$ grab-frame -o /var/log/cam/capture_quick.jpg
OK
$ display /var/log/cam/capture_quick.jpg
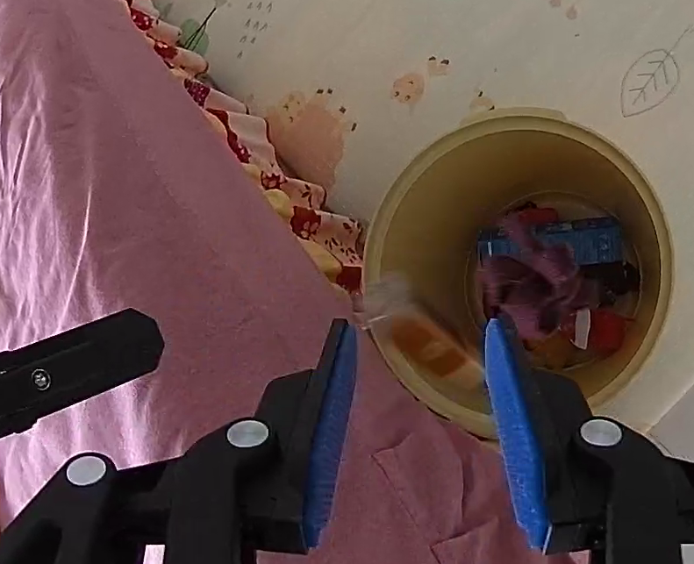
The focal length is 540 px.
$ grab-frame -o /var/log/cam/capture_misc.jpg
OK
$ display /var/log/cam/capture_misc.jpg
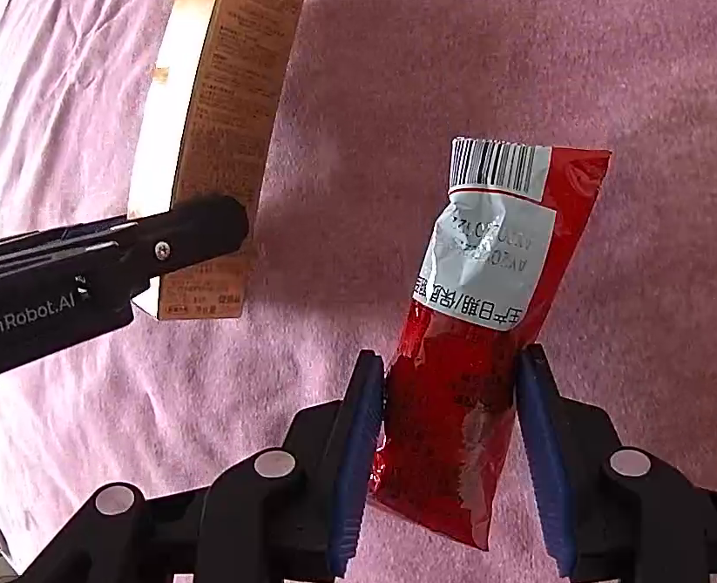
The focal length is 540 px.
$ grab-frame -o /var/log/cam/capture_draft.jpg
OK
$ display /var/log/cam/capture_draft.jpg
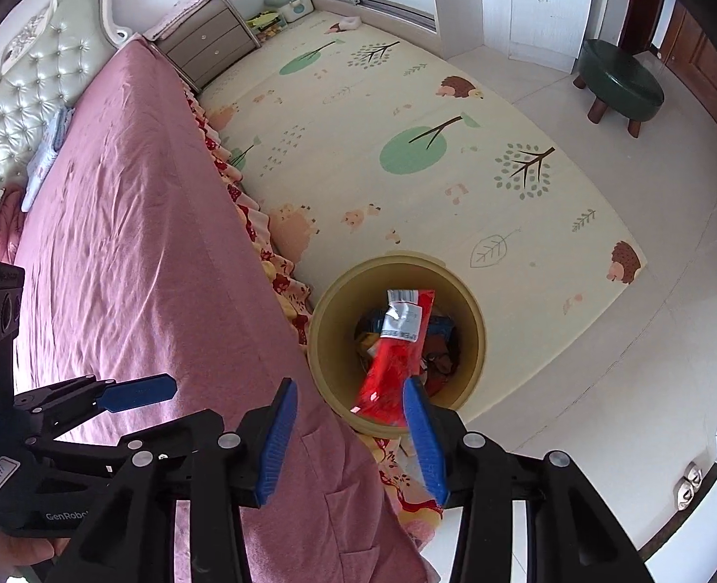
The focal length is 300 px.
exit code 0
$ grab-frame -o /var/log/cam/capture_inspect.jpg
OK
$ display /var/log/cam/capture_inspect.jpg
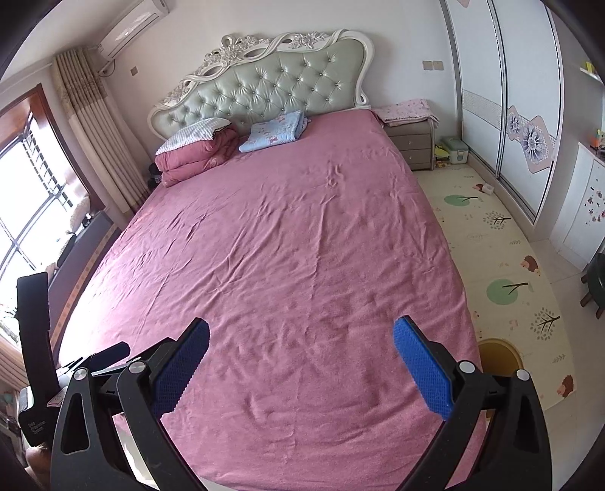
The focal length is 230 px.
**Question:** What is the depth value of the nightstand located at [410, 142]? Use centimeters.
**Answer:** approx. 149.9cm

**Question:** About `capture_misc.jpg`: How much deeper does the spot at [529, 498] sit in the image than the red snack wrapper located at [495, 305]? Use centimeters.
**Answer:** approx. 4.1cm

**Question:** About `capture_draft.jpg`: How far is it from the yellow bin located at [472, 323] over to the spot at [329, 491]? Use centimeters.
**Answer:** approx. 32.8cm

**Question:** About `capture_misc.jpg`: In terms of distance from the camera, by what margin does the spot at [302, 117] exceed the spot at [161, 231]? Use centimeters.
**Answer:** approx. 4.4cm

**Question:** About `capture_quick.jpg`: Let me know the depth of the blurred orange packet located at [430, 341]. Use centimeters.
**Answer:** approx. 57.5cm

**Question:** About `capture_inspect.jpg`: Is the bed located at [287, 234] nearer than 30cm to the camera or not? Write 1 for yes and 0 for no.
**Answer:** 0

